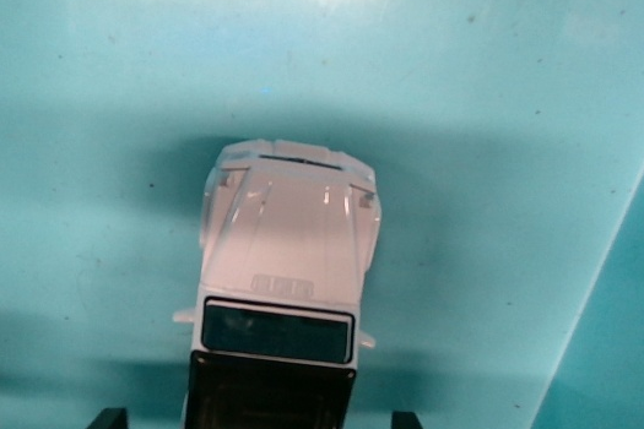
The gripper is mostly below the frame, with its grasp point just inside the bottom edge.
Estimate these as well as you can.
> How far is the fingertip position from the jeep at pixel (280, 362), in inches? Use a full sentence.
Right now, the jeep at pixel (280, 362) is 2.2 inches from the gripper tips.
